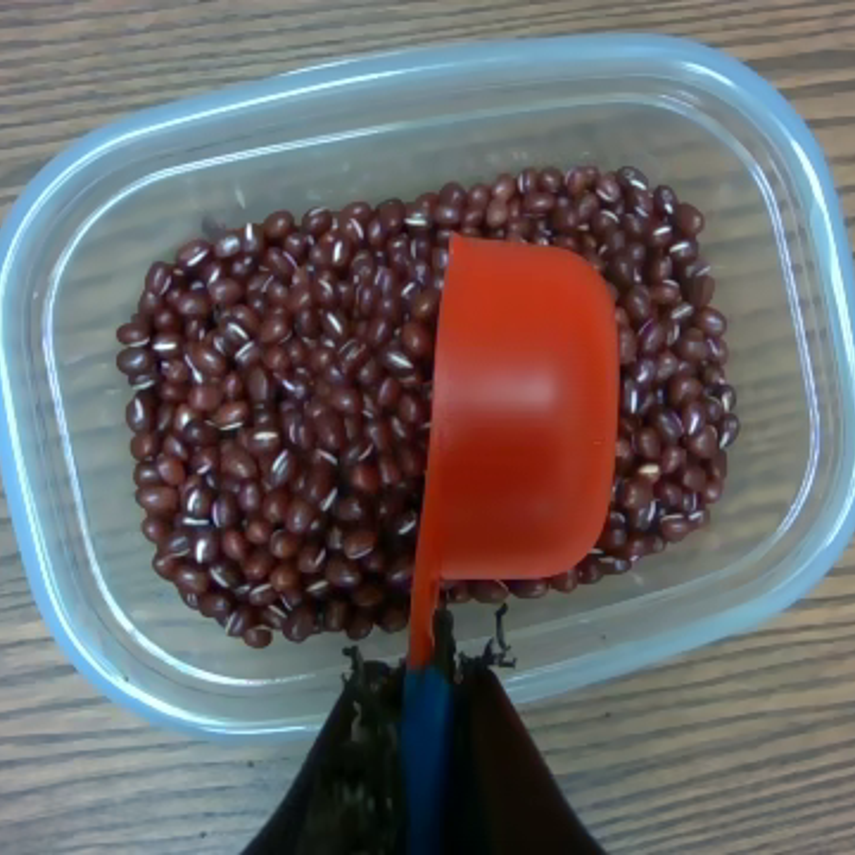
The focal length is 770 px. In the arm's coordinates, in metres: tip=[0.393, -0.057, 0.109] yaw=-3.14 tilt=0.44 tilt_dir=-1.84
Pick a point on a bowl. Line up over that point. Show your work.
Bowl: pixel (362, 129)
Going straight down, the gripper lands at: (409, 593)
Gap right in the image ≈ -0.010 m
Gap up in the image ≈ 0.090 m
Image right, in the arm's axes = (cos(yaw), sin(yaw)) = (cos(-3.14), sin(-3.14)) = (-1.000, -0.002)
Image up, in the arm's axes = (-sin(yaw), cos(yaw)) = (0.002, -1.000)
Move = gap right × image right + gap up × image up = -0.010 × (-1.000, -0.002) + 0.090 × (0.002, -1.000) = (0.010, -0.090) m
Target = tip + move = (0.393, -0.057) + (0.010, -0.090) = (0.403, -0.147) m
Distance to move = √(0.010² + (-0.090)²) = 0.091 m
Already lined up (within 0.02 m)? 0.091 ≥ 0.02, so no
